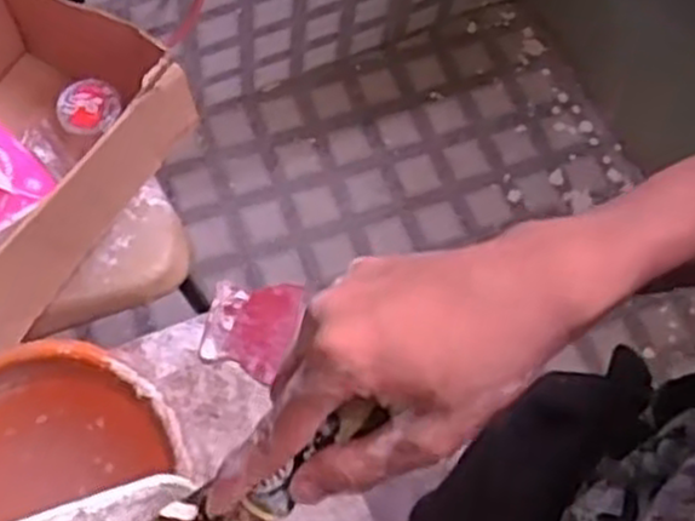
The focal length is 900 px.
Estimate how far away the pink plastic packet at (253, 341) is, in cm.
109.4
